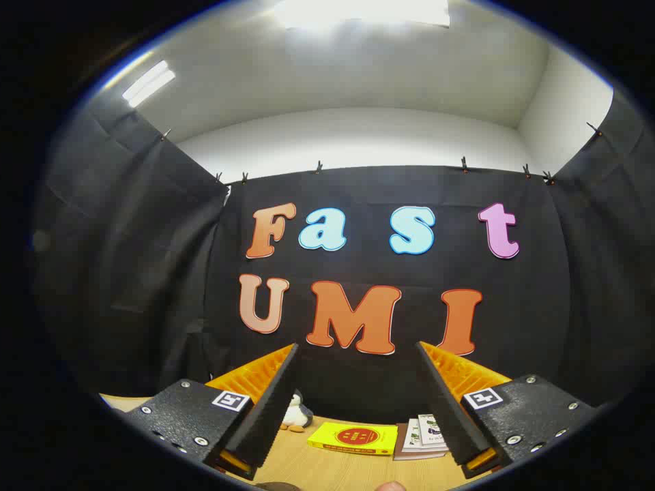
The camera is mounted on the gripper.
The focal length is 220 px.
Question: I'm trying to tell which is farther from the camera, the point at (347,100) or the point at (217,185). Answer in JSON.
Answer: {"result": "point at (347,100)"}

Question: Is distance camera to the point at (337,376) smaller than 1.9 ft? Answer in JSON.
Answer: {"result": false}

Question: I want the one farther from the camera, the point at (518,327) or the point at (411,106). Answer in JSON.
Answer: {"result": "point at (411,106)"}

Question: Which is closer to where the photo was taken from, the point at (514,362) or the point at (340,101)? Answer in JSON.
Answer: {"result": "point at (514,362)"}

